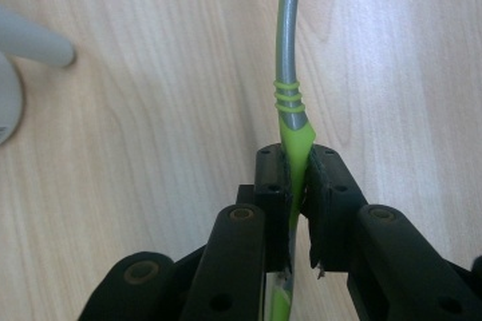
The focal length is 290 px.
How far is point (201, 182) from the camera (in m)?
0.174
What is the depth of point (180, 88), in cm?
17.0
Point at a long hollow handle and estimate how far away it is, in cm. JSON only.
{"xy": [16, 36], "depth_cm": 13.5}
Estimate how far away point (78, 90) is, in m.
0.175
